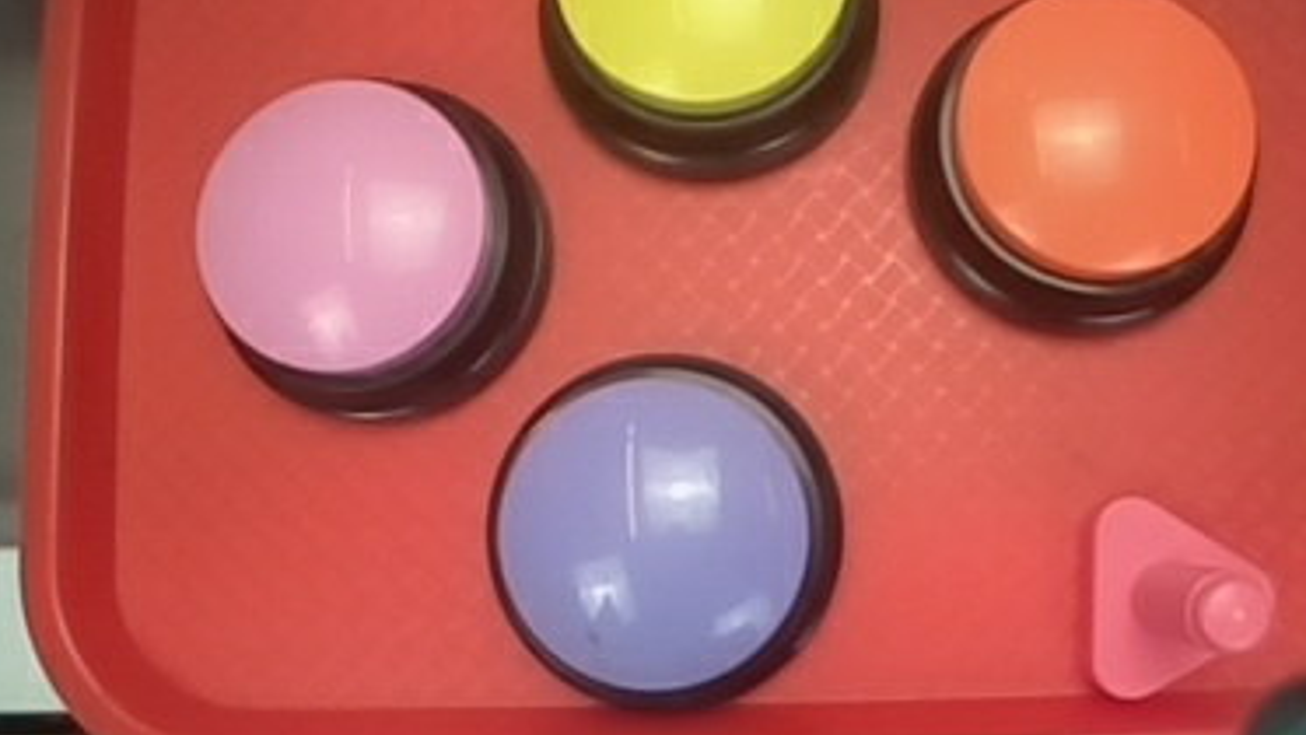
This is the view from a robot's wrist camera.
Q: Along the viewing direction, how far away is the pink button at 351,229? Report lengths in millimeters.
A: 268
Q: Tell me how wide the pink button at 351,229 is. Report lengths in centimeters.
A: 6.9
